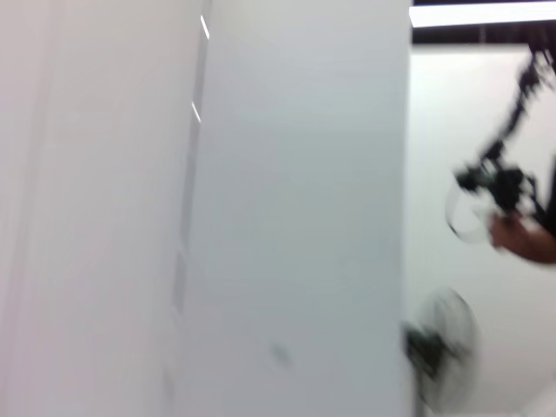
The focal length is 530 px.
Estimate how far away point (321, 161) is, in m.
0.915
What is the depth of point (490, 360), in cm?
237.8
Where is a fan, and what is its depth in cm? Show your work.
Position in the image: (440, 345)
Edge pixels: (408, 357), (475, 346)
Size in the image = √((475 − 408)² + (357 − 346)²) = 68 px
True size ≈ 29.8 cm
Distance = focal length × true size ÷ size in the image = 530 × 29.8 ÷ 68 = 232.3 cm
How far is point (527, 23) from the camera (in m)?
2.832
